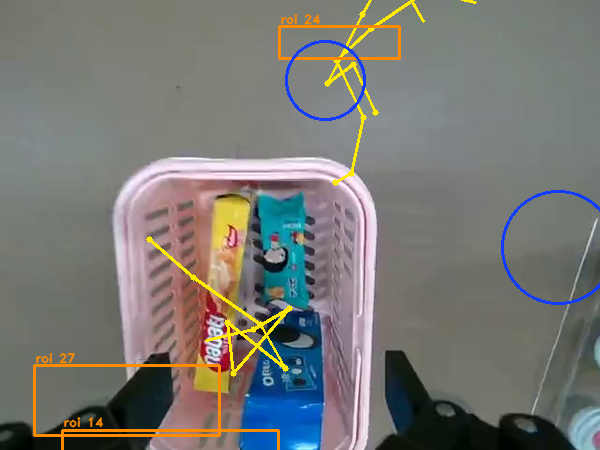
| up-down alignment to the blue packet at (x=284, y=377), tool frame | Down: 0.088 meters. |
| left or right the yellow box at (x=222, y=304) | Left. |
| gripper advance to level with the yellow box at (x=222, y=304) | 0.183 meters. |
